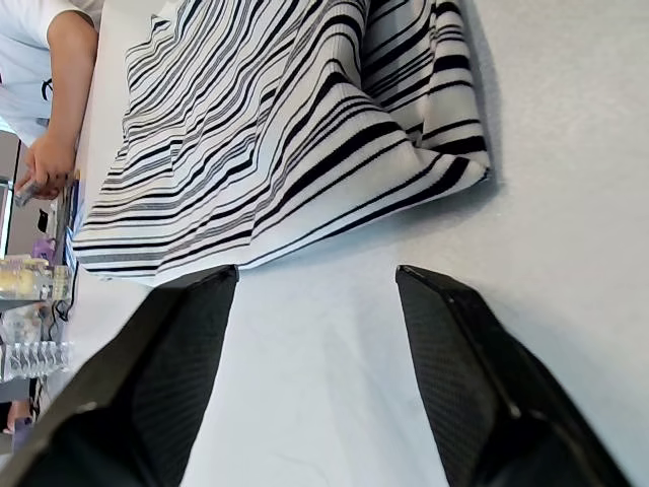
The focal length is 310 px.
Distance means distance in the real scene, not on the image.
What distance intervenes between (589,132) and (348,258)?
81 mm

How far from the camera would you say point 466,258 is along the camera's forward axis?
94 mm

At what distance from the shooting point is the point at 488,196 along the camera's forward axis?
0.301ft

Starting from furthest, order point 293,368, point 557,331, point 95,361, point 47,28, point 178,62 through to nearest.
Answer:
1. point 47,28
2. point 178,62
3. point 293,368
4. point 557,331
5. point 95,361

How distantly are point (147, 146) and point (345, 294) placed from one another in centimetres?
27.7

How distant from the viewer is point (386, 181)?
9.7 cm

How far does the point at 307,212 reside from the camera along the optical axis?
0.395 feet

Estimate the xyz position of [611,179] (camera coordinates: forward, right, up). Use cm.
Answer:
(7.5, 7.0, 2.0)

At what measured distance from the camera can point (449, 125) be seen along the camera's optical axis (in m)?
0.097

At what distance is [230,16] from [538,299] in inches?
10.23

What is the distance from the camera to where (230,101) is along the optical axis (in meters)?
0.205

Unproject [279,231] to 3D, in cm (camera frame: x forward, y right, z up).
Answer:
(13.8, -2.1, 1.3)

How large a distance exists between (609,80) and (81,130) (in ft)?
2.684

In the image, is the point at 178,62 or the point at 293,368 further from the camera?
the point at 178,62

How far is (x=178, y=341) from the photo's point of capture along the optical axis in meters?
0.064

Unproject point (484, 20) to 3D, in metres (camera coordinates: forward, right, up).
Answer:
(0.098, 0.051, 0.077)

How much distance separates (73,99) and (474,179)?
2.690ft

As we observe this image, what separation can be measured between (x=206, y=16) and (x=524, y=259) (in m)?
0.299

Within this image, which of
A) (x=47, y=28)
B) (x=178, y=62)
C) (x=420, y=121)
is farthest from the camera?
(x=47, y=28)

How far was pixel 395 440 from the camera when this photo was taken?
0.104 metres

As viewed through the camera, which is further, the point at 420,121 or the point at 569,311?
the point at 420,121

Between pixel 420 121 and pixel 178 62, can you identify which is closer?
pixel 420 121

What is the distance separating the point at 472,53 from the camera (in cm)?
10.0
